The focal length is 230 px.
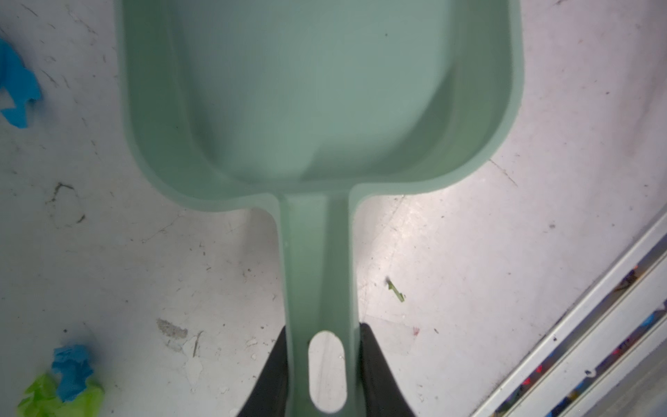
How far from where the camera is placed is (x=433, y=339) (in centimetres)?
13.8

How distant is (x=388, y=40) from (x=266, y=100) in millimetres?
59

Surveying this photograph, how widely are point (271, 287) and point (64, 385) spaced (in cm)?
12.8

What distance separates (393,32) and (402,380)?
0.582 ft

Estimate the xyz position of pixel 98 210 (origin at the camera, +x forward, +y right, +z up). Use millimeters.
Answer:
(126, -123, -3)

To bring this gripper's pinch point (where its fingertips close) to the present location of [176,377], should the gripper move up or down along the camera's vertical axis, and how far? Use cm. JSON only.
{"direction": "down", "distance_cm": 5.1}

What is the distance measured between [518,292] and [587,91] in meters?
0.098

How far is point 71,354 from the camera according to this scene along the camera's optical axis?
0.139 m

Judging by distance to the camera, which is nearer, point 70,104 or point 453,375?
point 70,104

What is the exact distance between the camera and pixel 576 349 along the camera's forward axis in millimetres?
142

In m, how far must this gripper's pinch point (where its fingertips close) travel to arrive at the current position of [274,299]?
0.050

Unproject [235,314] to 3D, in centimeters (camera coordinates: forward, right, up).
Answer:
(13.7, -5.4, -6.0)

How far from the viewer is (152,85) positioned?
0.314 ft

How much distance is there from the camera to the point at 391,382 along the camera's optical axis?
5.9 cm

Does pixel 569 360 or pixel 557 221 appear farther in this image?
pixel 569 360

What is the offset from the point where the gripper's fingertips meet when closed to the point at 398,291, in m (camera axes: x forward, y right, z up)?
(0.038, 0.040, 0.005)

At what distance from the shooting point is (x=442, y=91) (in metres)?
0.104

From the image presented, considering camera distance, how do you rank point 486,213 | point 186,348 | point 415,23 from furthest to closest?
1. point 186,348
2. point 486,213
3. point 415,23

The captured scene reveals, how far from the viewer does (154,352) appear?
0.144 metres

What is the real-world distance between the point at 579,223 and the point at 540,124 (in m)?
0.054

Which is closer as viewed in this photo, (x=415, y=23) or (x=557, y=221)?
(x=415, y=23)

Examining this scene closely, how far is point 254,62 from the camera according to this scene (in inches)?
4.19

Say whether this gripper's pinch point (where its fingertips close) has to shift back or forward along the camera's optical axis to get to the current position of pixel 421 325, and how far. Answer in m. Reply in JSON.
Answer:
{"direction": "forward", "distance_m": 0.042}

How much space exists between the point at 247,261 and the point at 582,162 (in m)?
0.177

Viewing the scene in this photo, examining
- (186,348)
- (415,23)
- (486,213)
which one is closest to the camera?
(415,23)

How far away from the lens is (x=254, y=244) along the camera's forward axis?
12.8cm

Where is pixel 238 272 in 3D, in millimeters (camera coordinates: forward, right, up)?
(132, -50, -35)
